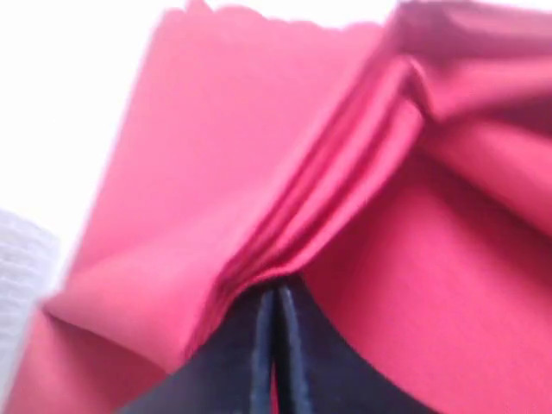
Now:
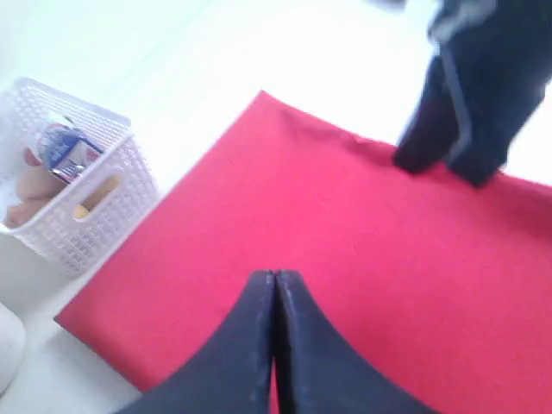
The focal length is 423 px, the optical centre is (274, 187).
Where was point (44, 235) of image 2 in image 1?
out of view
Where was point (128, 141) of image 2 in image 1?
out of view
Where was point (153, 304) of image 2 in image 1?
out of view
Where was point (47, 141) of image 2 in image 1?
out of view
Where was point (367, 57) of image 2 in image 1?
out of view
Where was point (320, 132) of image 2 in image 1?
[314, 48]
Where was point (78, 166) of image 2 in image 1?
out of view
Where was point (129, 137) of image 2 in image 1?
out of view
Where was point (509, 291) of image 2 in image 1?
out of view
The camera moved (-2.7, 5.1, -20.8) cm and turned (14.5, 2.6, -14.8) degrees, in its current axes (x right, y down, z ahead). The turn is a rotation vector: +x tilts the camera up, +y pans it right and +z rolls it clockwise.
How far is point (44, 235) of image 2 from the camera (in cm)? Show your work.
Same point in image 1: out of view, so can't triangulate
Depth ~ 35.7 cm
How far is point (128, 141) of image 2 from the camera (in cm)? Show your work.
Same point in image 1: out of view, so can't triangulate
Depth ~ 39.1 cm
